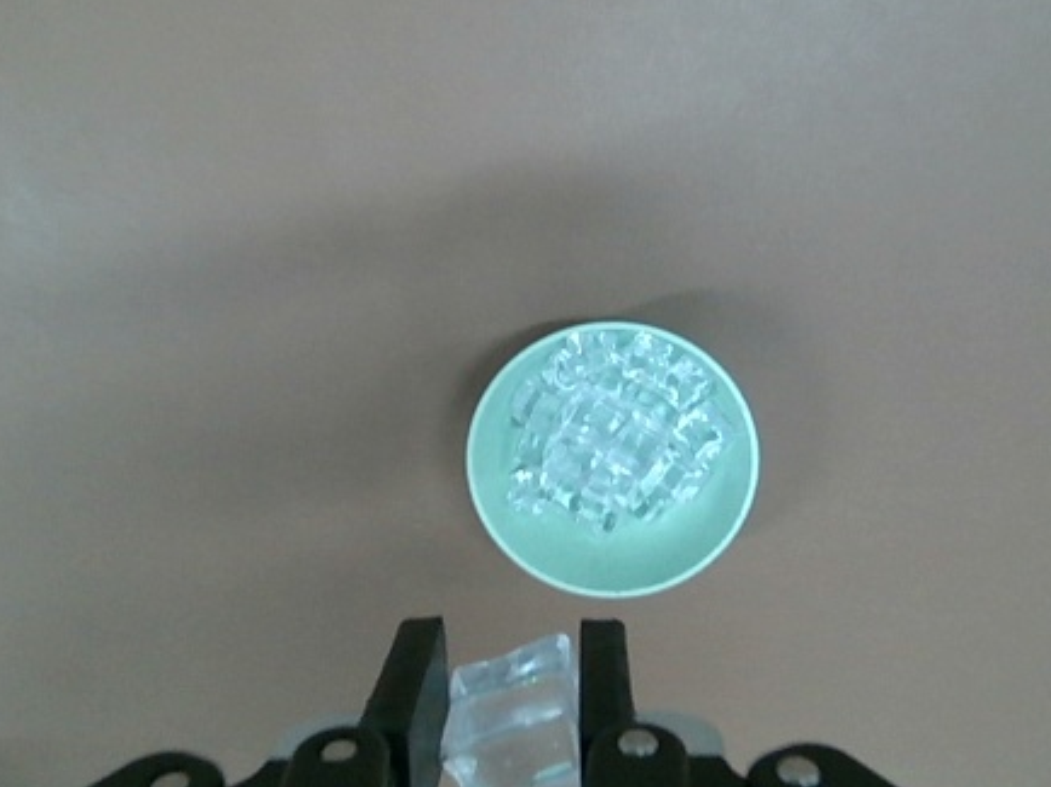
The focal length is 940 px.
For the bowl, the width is 5 inches.
